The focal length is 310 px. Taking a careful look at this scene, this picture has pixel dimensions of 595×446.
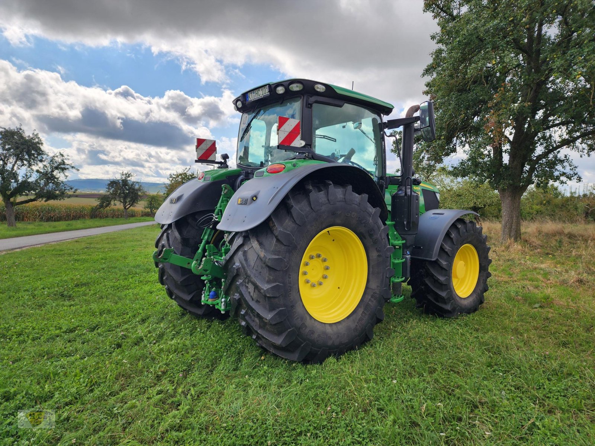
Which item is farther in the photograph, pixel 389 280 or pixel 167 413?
pixel 389 280

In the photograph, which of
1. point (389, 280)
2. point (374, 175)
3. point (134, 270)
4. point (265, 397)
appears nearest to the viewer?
point (265, 397)

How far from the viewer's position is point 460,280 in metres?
3.78

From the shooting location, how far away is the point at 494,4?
7512mm

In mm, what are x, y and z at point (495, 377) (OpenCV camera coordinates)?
(1388, 1087, 2176)

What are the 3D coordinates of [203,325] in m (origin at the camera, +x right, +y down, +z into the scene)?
(-0.93, 1.02, 3.06)

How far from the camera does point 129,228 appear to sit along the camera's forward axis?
1995cm

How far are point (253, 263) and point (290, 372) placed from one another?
84 centimetres

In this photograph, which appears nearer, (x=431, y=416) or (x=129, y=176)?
(x=431, y=416)

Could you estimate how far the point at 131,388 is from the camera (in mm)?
2059

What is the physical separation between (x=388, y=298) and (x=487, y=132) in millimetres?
6053

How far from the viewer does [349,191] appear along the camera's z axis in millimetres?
2564

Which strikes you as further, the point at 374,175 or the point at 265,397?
the point at 374,175

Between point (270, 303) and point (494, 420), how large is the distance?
147 cm

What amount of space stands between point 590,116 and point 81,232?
20618 mm

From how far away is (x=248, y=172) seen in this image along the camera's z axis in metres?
3.38

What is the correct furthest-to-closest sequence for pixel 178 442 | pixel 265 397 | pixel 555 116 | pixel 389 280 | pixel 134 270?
pixel 555 116, pixel 134 270, pixel 389 280, pixel 265 397, pixel 178 442

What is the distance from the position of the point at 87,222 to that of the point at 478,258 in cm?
2831

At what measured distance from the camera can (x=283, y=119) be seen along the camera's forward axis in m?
2.38

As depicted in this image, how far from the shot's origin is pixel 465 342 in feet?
8.86

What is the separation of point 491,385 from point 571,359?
0.86 m

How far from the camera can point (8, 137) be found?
18.0 meters

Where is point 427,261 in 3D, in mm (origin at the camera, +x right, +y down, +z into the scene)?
(1442, 427, 3438)
